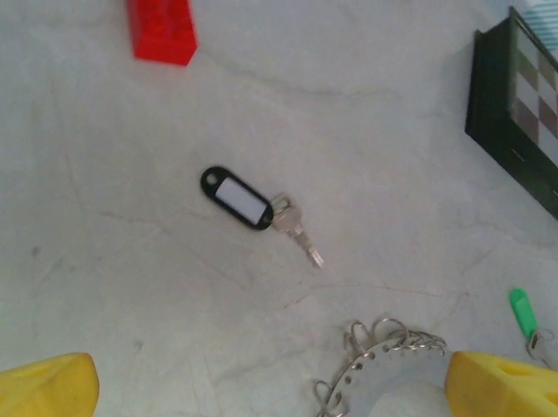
1. Of the green plastic tag and the small silver key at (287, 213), which is closer to the fingertips on the gripper?
the small silver key
2. If the gripper heads right from where it is now, is it moving toward the red block at (163, 35)? Reply YES or NO.
NO
3. Using the small silver key as the origin, is the red block at (163, 35) up or down along the image's vertical axis?
up
4. The green plastic tag is the goal; which way does the red block at (163, 35) move relative to the camera: farther or closer?
farther
